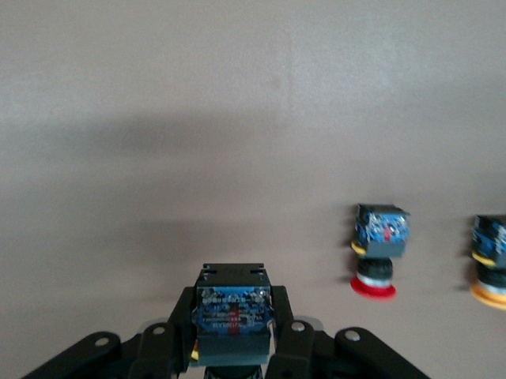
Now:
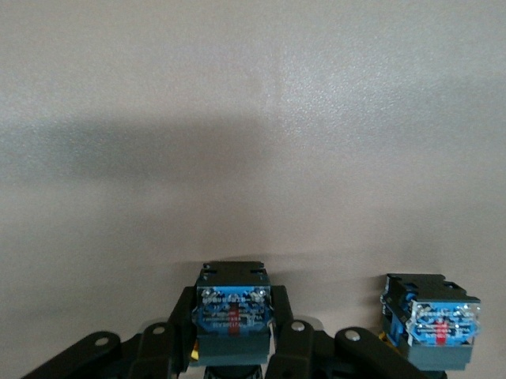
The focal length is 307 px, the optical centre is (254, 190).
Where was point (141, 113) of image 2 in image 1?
[209, 100]
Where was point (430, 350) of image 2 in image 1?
[380, 245]
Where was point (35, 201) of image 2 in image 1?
[142, 154]
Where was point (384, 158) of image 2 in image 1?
[356, 128]
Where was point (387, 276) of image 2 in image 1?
[358, 205]
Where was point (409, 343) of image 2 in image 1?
[368, 239]
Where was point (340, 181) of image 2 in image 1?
[328, 143]
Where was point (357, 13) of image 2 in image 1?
[339, 40]
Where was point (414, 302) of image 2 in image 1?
[371, 214]
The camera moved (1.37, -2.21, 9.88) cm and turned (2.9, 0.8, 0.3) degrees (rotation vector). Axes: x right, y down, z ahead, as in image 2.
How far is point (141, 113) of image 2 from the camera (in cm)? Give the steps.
Same point in image 1: (209, 100)
Lens distortion: small
Corrected for the turn = (209, 100) rotated by (-2.9, -0.8, -0.3) degrees = (205, 117)
Parallax in x = 205 - 141 = 64 px
Pixels from centre = 205 - 254 = -49 px
Depth = (focal length · move right - pixels from centre · move ahead) / parallax = (307 · 1.37 - (-49) · 9.88) / 64 = (420.59 - (-484.12)) / 64 = 904.71 / 64 = 14.1 cm
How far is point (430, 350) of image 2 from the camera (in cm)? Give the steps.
Same point in image 1: (380, 245)
Lens distortion: small
Corrected for the turn = (380, 245) rotated by (-2.9, -0.8, -0.3) degrees = (377, 260)
Parallax in y = 260 - 350 = -90 px
Pixels from centre = 260 - 190 = 70 px
Depth = (focal length · move down - pixels from centre · move ahead) / parallax = (307 · (-2.21) - 70 · 9.88) / (-90) = (-678.47 - 691.6) / (-90) = -1370.07 / (-90) = 15.2 cm
